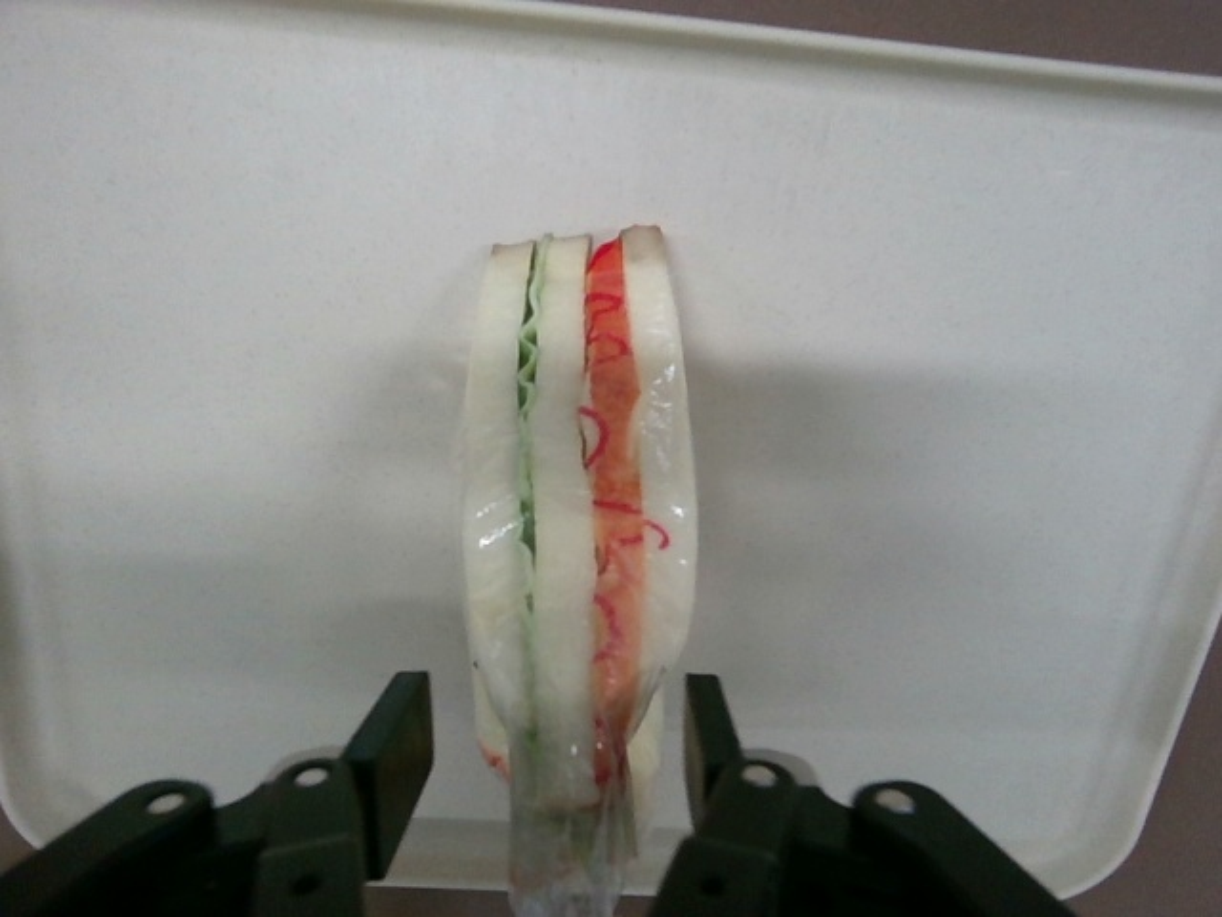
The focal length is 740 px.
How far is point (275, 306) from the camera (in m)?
0.201
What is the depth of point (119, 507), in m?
0.216
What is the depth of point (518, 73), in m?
0.186
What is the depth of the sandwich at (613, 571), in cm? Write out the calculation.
Physical size ~ 4.6 cm
Edge pixels: (464, 571), (695, 571)
Size in the image = 695 - 464 = 231 px
Distance from the camera = focal length * physical size / size in the image = 740 * 4.6 / 231 = 14.7 cm
